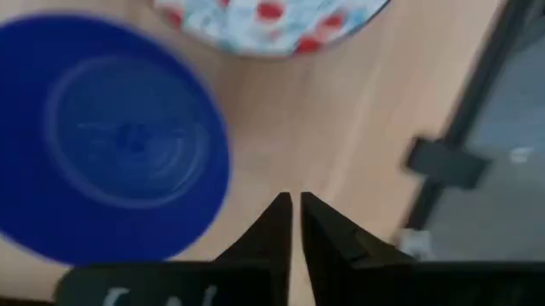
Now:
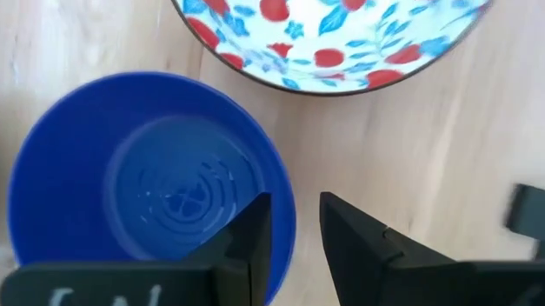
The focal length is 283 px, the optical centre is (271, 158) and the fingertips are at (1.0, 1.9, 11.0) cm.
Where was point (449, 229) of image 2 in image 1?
[361, 169]
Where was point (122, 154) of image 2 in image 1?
[59, 92]
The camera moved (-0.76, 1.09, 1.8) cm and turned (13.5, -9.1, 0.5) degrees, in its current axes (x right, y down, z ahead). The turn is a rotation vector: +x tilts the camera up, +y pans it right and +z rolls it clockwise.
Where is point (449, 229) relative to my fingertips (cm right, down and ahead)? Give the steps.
Match in image 1: (361, 169)
Lens distortion: small, but the parallax is too slight for a reliable depth
Estimated depth ≈ 15.4 cm
Right of the camera = (x − centre x) × depth ÷ focal length = (449 − 271) × 15.4 ÷ 283 = 9.7 cm
Down from the camera = (y − centre y) × depth ÷ focal length = (229 − 158) × 15.4 ÷ 283 = 3.9 cm
From the fingertips = (right, down, depth) − fingertips = (9.7, 3.9, 15.4) − (1.0, 1.9, 11.0) = (8.7, 2.0, 4.4) cm
Would closing now pinch that exact spot? no
